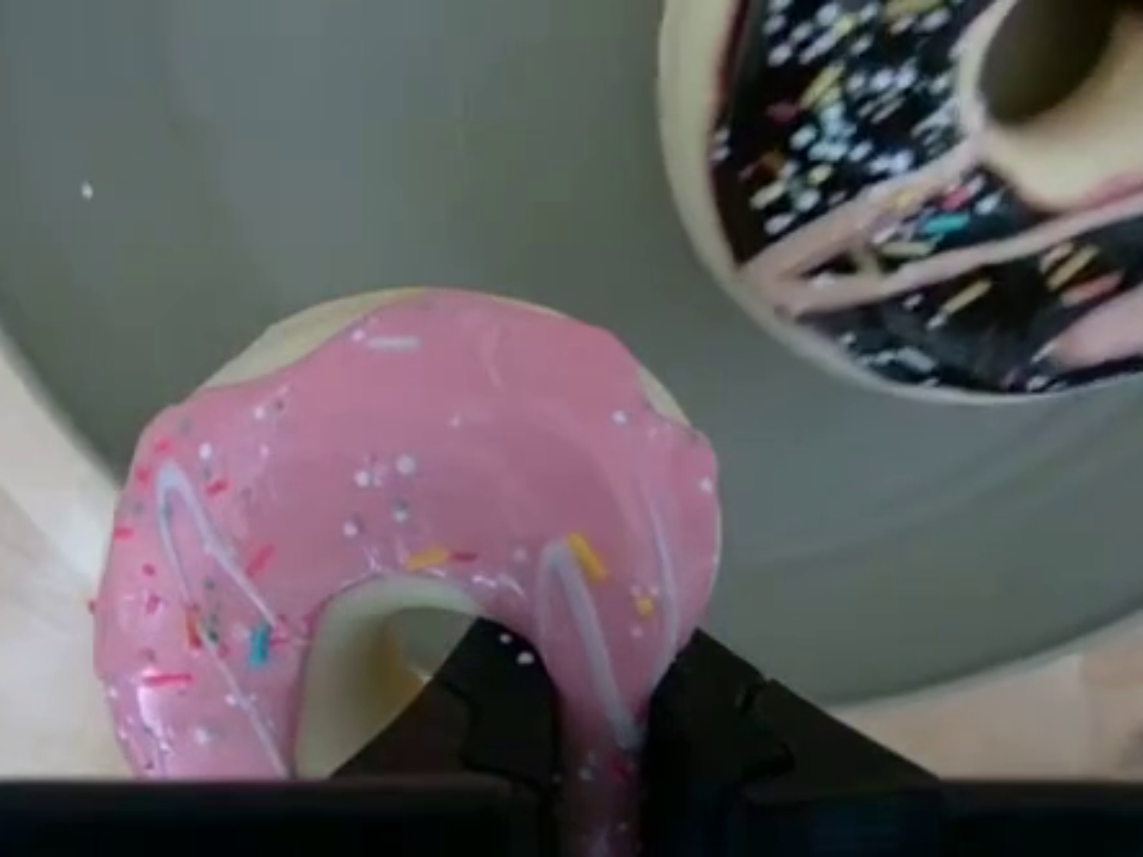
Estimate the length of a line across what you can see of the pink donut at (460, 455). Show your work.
Physical span ≈ 6.5 cm
Edges: (119, 503), (683, 642)
Span in pixels = √((683 - 119)² + (642 - 503)²) = 581 px
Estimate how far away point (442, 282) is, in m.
0.124
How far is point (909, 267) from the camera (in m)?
0.092
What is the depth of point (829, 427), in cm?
13.2
